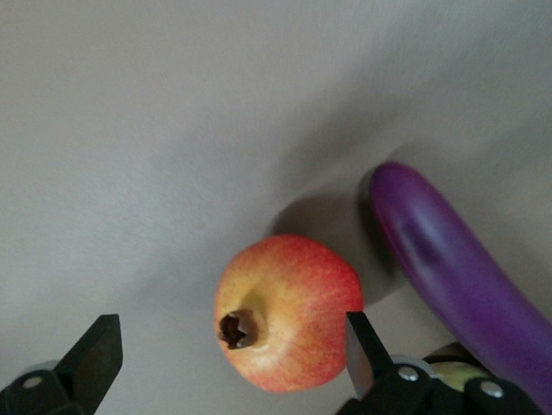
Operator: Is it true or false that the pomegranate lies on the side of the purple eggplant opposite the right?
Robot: true
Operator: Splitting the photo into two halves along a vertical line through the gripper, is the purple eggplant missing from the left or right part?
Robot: left
